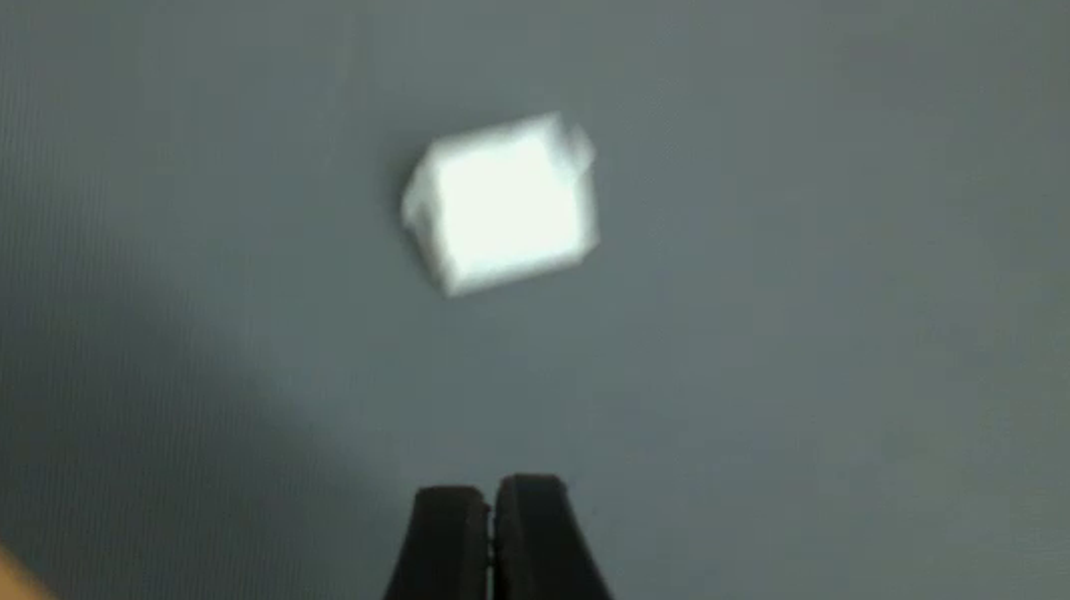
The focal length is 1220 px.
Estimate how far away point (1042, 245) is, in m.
0.230
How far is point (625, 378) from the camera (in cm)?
22.3
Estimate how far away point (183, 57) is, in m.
0.216
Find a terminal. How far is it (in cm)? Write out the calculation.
Position in the image: (502, 203)
Edges: (405, 228), (592, 182)
Apparent size = √((592 - 405)² + (228 - 182)²) = 193 px
True size ≈ 3.5 cm
Depth = focal length · true size / apparent size = 1220 · 3.5 / 193 = 22.1 cm
